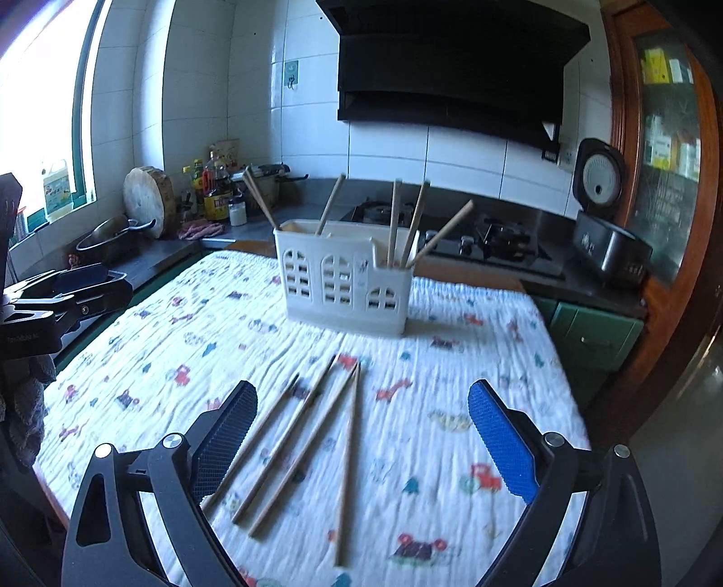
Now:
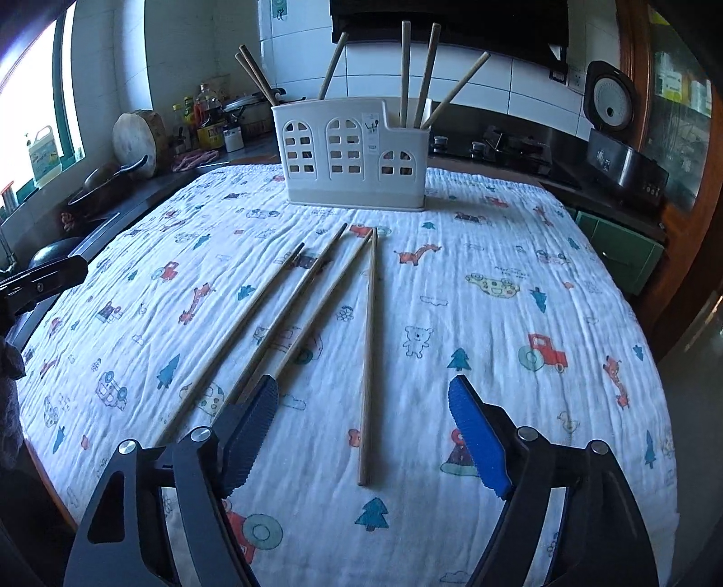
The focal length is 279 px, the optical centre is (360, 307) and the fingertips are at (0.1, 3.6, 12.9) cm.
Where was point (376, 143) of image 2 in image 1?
[365, 281]
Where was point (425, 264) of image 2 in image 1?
[396, 402]
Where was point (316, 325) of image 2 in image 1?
[308, 454]
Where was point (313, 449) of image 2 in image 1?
[304, 541]
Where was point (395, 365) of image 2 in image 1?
[364, 488]
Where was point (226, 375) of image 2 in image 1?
[240, 484]
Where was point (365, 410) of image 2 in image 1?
[340, 518]
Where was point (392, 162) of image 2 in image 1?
[378, 298]
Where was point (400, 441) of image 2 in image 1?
[363, 539]
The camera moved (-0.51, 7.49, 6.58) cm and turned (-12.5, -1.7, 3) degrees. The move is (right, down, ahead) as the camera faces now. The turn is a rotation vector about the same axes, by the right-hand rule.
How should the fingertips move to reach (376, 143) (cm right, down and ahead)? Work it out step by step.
Same point in image 1: (365, 281)
Lens distortion: too large to triangulate
Estimated depth ≈ 27.7 cm
Right of the camera ≈ 1.9 cm
Down from the camera ≈ -18.7 cm
From the fingertips = (right, down, depth) - fingertips = (1.9, -18.7, 27.7) - (0.1, 3.6, 12.9) = (1.8, -22.3, 14.8) cm
Between the fingers? no
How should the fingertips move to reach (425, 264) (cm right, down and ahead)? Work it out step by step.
Same point in image 1: (396, 402)
Lens distortion: too large to triangulate
Estimated depth ≈ 24.7 cm
Right of the camera ≈ 5.9 cm
Down from the camera ≈ -3.9 cm
From the fingertips = (right, down, depth) - fingertips = (5.9, -3.9, 24.7) - (0.1, 3.6, 12.9) = (5.8, -7.5, 11.8) cm
Between the fingers? no
